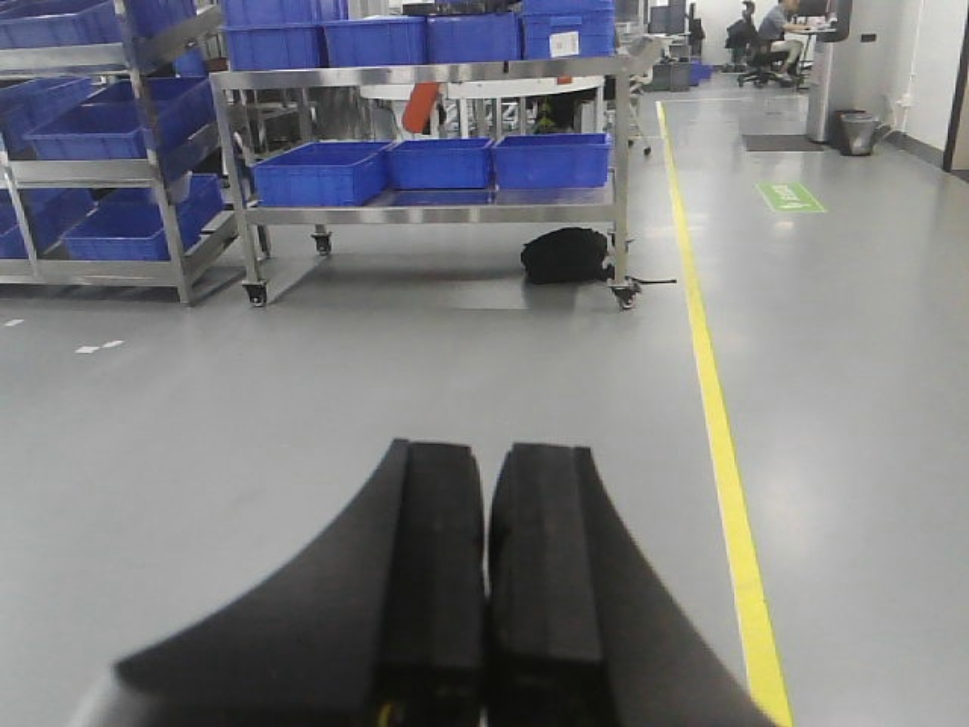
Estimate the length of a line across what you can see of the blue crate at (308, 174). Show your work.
Real span ≈ 52.0 cm
Edge pixels: (255, 174), (388, 174)
Span in the image = 388 - 255 = 133 px
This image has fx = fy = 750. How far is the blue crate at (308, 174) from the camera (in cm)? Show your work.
Distance = focal length × real span / span in the image = 750 × 52.0 / 133 = 293.2 cm
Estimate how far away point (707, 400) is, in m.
2.03
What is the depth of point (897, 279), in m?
2.83
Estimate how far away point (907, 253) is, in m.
3.09
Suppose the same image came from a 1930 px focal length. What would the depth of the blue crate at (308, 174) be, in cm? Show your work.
Distance = focal length × real span / span in the image = 1930 × 52.0 / 133 = 754.6 cm
